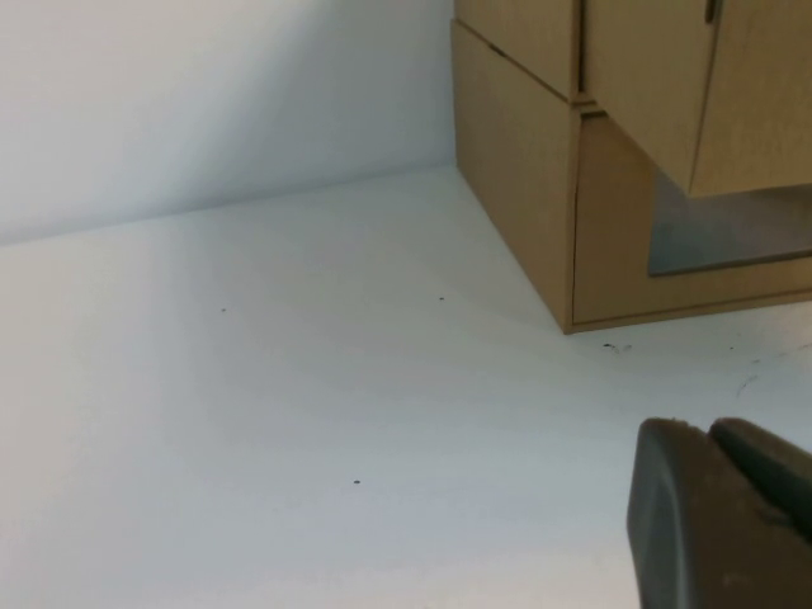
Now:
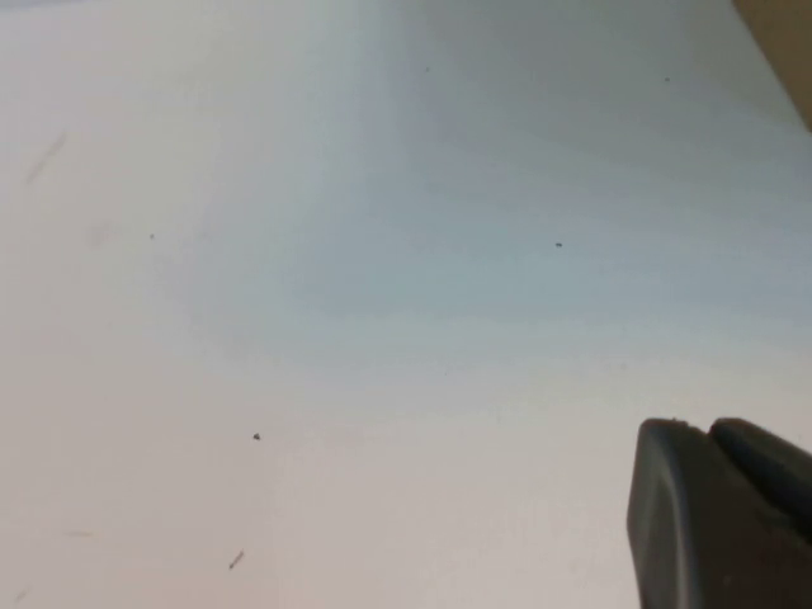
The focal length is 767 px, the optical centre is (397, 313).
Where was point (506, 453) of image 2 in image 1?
out of view
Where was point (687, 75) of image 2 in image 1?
[441, 297]
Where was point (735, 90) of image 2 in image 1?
[482, 307]
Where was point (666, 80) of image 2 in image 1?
[424, 303]
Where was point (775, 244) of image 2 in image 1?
[528, 456]
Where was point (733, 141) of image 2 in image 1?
[485, 357]
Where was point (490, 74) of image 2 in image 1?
[266, 314]
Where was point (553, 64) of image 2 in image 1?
[324, 298]
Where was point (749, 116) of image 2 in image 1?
[496, 330]
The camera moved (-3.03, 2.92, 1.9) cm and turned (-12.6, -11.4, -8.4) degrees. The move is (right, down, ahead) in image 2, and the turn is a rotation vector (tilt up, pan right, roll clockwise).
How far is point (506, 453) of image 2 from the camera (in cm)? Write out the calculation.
In image 1: out of view, so can't triangulate
Depth by eye: about 26.4 cm
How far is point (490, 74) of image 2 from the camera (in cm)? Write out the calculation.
In image 1: (266, 314)
Lens distortion: small
With the camera's turn undone = (266, 314) rotated by (12.6, 11.4, 8.4) degrees = (432, 135)
Parallax in y = 135 - 74 = 61 px
Pixels from centre = 135 - 313 = -178 px
Depth = (focal length * move down - pixels from centre * move ahead) / parallax = (767 * 2.92 - (-178) * 1.9) / 61 = (2239.64 - (-338.2)) / 61 = 2577.84 / 61 = 42.3 cm
